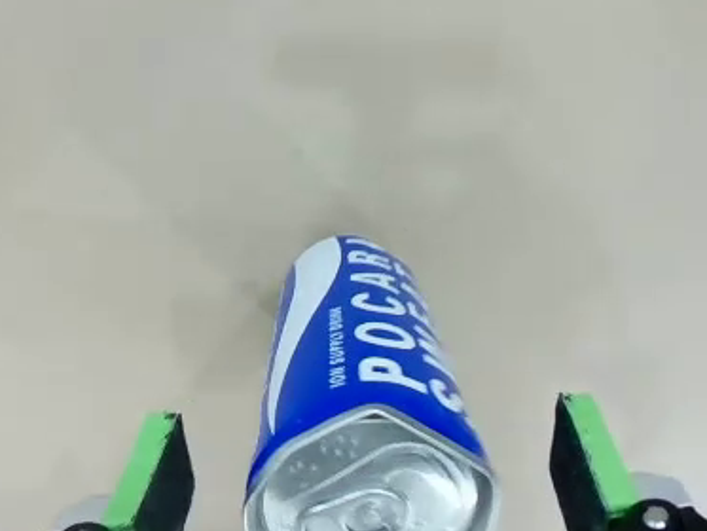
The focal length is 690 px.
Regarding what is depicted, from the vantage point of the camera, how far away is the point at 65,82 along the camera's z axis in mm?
220

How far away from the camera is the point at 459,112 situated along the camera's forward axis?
23.0 cm

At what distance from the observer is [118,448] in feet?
0.855

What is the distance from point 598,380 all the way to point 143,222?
184mm

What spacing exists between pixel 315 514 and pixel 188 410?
14.4cm

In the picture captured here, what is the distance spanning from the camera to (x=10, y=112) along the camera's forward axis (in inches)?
8.73

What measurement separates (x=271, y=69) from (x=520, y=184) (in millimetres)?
95

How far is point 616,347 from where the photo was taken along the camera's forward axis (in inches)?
10.14

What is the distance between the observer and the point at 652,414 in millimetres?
267

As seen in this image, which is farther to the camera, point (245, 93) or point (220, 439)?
point (220, 439)

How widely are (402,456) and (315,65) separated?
14.5 cm

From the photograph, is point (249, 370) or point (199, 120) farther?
point (249, 370)

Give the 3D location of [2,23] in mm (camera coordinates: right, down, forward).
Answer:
(-125, -84, 212)

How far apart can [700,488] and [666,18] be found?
206 millimetres

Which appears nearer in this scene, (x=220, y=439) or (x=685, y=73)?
(x=685, y=73)

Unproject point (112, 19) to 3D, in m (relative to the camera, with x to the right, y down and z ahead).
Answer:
(-0.082, -0.083, 0.215)

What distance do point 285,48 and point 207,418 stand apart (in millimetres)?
140

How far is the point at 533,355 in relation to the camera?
25.6cm

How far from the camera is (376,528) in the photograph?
126mm

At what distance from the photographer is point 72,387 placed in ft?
0.828

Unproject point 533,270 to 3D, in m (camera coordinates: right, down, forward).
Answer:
(0.066, 0.002, 0.247)
